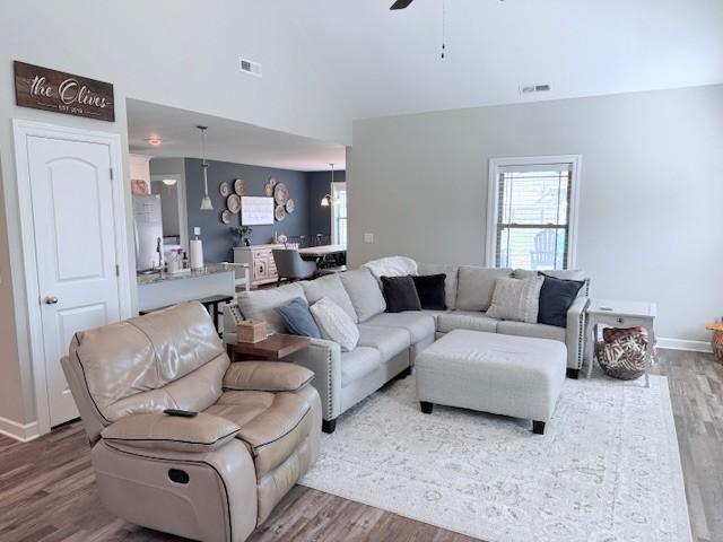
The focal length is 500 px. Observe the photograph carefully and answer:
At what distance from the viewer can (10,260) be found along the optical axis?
10.3 feet

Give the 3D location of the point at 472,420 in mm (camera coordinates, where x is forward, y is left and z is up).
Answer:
(3576, -790, -1062)

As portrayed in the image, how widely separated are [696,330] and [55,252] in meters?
5.90

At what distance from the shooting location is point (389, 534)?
233 centimetres

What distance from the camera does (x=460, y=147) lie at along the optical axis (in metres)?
6.20

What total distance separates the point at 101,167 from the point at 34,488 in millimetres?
2118

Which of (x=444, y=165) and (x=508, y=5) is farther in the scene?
(x=444, y=165)

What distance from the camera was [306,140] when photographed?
6.31 metres

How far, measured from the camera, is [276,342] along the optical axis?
3.15m

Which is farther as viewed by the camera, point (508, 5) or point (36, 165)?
point (508, 5)

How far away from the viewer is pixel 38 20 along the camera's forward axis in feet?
10.3

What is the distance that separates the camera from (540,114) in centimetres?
572

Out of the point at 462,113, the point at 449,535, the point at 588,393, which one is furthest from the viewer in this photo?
the point at 462,113

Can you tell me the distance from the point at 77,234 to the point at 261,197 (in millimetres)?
7524

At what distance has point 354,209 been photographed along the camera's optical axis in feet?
23.0

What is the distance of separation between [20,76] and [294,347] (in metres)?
2.35

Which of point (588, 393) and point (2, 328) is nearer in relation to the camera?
point (2, 328)

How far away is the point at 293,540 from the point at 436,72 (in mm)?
4890

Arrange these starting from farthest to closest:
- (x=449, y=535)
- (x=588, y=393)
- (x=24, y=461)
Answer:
(x=588, y=393) > (x=24, y=461) > (x=449, y=535)

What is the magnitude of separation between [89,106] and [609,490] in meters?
4.01

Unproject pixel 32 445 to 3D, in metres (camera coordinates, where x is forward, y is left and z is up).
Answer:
(3.25, 2.12, -1.13)

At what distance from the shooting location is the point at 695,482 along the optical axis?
2.74 meters

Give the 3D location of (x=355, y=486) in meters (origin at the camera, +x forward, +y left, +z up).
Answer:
(2.73, 0.03, -1.17)
